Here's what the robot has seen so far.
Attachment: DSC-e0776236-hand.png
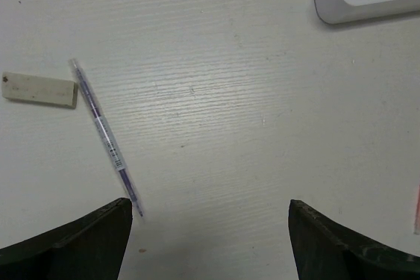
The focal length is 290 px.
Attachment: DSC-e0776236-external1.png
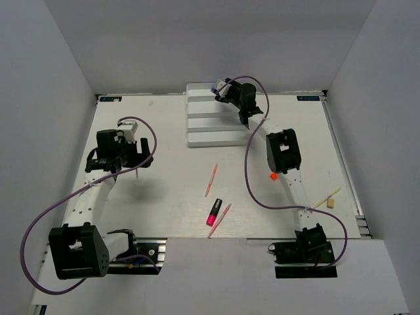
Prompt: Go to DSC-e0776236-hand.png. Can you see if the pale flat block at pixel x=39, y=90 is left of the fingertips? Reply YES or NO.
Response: YES

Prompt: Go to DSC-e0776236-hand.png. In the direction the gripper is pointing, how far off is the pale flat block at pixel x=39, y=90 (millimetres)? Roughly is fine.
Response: approx. 118 millimeters

